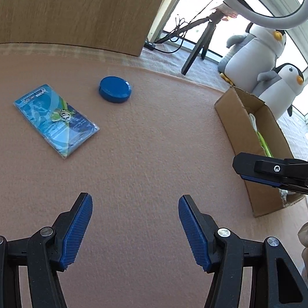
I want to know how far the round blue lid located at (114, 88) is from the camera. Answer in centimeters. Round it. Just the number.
25

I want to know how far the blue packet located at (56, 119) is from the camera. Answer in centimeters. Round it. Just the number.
20

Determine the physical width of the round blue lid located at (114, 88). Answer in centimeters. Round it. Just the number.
5

